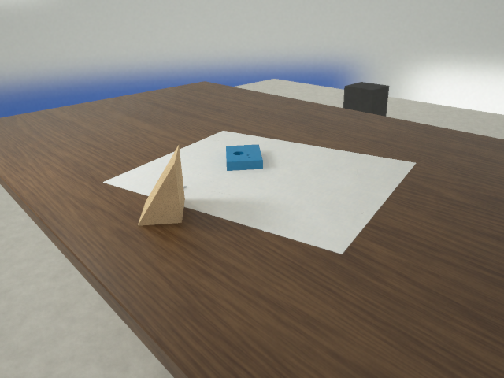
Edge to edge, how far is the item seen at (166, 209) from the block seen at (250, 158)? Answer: 14.8 cm
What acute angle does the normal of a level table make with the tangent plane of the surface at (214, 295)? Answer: 90 degrees
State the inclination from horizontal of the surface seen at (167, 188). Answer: 90 degrees
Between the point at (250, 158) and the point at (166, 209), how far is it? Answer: 27.2 cm
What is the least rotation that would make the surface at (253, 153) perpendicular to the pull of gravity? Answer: 0 degrees
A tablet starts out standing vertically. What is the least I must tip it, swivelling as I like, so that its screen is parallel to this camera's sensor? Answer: 25 degrees
